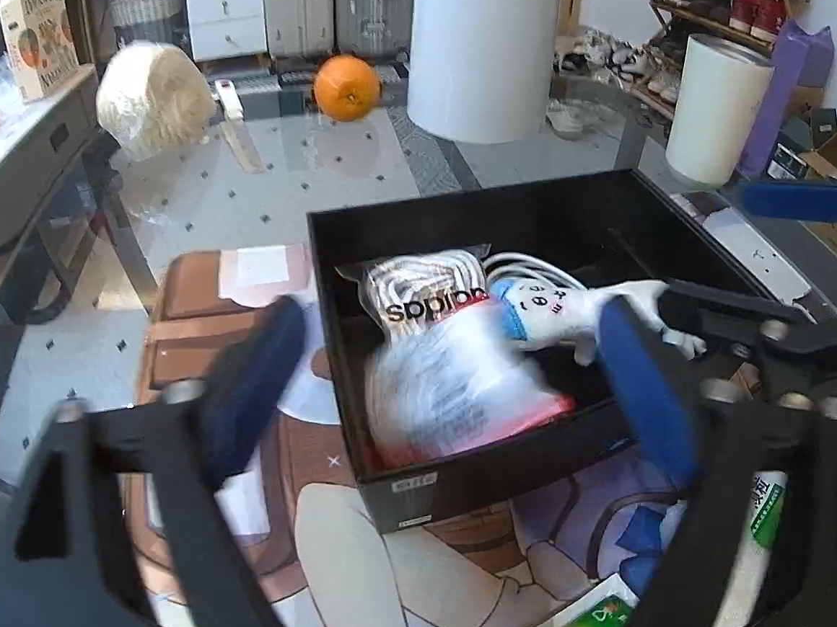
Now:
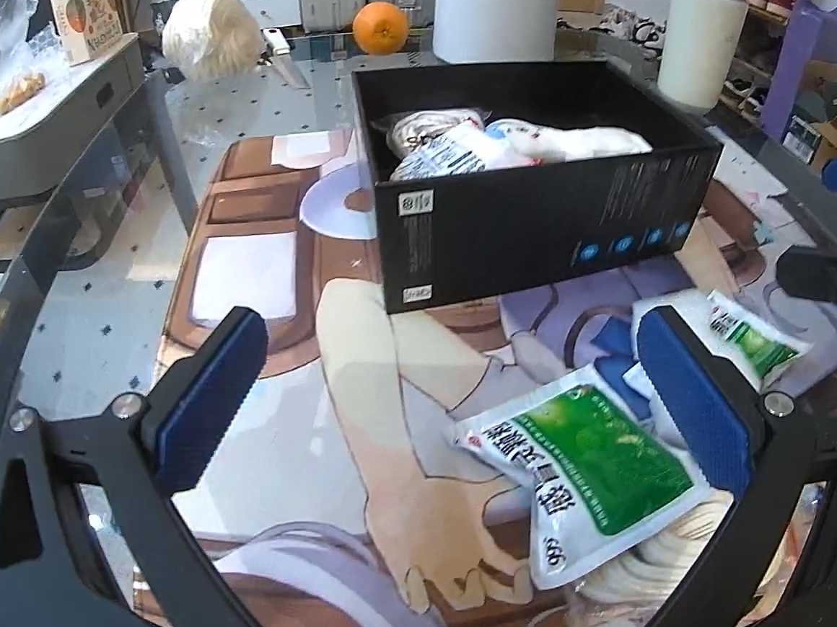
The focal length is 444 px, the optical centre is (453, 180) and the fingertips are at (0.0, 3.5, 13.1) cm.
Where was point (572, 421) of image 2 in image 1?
out of view
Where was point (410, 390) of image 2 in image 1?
[416, 622]
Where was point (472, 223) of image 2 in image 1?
[483, 473]
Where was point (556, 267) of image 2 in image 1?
[578, 465]
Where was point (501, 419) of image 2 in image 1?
out of view
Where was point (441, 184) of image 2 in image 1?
[446, 464]
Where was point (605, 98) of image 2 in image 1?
[631, 215]
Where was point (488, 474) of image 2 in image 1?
out of view
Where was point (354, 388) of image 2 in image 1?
[353, 624]
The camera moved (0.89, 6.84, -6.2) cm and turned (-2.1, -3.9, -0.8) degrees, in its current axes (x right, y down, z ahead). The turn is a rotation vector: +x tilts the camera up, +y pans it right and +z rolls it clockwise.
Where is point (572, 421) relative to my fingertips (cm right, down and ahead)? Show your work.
In image 1: out of view, so can't triangulate
Estimated depth ≈ 14.1 cm
Right of the camera ≈ 4.3 cm
Down from the camera ≈ 8.8 cm
Offset = (right, down, depth) - fingertips = (4.3, 8.8, 14.1) - (0.0, 3.5, 13.1) = (4.3, 5.3, 1.0) cm
Between the fingers? no
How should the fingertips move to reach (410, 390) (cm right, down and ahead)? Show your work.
In image 1: (416, 622)
Lens distortion: too large to triangulate
Estimated depth ≈ 16.5 cm
Right of the camera ≈ -1.8 cm
Down from the camera ≈ 8.6 cm
Offset = (right, down, depth) - fingertips = (-1.8, 8.6, 16.5) - (0.0, 3.5, 13.1) = (-1.8, 5.1, 3.4) cm
Between the fingers? no
